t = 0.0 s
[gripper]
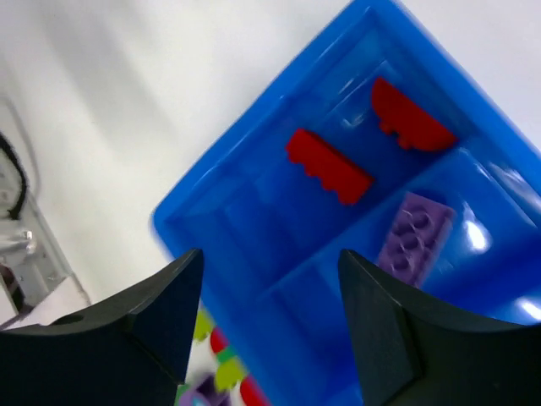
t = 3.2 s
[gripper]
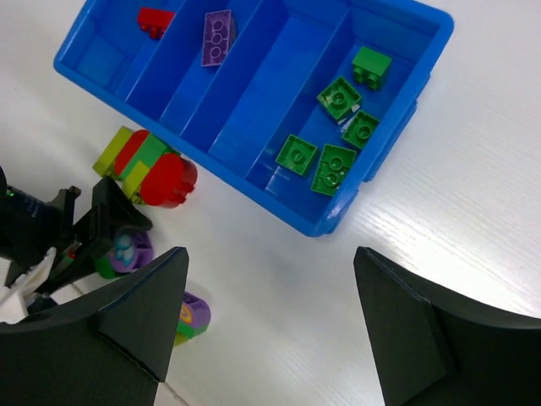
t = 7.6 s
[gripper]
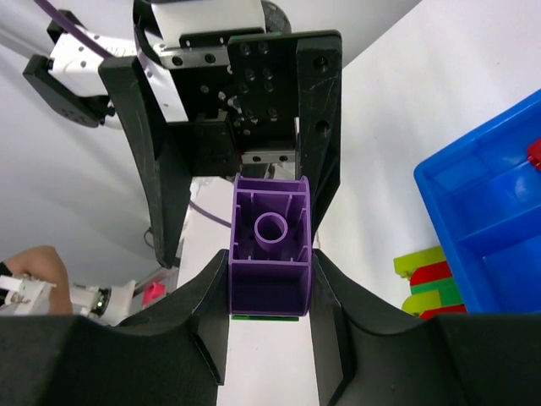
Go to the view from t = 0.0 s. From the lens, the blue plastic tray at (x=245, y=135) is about 8 inches away.
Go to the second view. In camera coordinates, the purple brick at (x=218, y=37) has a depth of 15 inches.
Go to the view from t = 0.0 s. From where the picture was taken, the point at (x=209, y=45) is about 12 inches away.
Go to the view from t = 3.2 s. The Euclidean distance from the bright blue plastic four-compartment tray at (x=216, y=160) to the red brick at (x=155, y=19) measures 9 inches.
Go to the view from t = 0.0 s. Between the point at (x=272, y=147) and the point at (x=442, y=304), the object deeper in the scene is the point at (x=272, y=147).
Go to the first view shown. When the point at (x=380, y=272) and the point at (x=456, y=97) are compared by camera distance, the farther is the point at (x=456, y=97).
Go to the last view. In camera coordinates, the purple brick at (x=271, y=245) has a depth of 5 inches.
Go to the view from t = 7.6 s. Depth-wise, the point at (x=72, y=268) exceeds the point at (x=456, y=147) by 56 inches.
